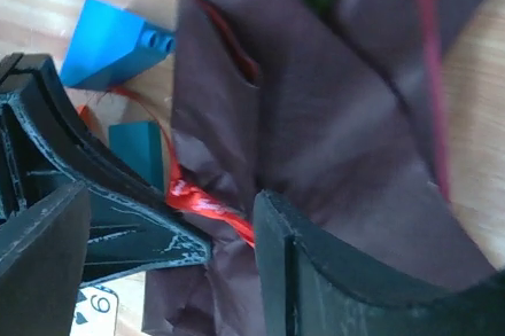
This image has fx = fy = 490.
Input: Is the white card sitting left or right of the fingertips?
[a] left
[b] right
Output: [a] left
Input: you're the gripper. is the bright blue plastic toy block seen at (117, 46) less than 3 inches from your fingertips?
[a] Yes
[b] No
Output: [b] No
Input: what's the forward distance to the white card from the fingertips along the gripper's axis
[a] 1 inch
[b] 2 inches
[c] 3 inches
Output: [a] 1 inch
